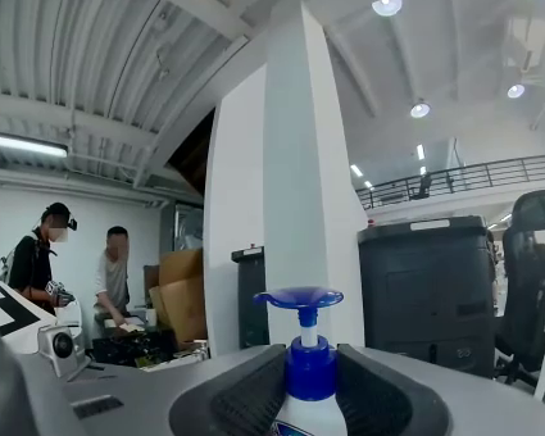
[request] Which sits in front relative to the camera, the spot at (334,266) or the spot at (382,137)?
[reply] The spot at (334,266).
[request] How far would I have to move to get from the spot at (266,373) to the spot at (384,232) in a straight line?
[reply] 61.1 cm.
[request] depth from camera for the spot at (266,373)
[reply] 7.8 cm.
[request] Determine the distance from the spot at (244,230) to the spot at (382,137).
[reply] 522.7 cm.
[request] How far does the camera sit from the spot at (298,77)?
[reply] 62.0 cm.
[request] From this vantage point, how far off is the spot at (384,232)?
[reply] 56.5 cm.
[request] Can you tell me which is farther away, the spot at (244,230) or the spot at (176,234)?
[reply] The spot at (176,234).
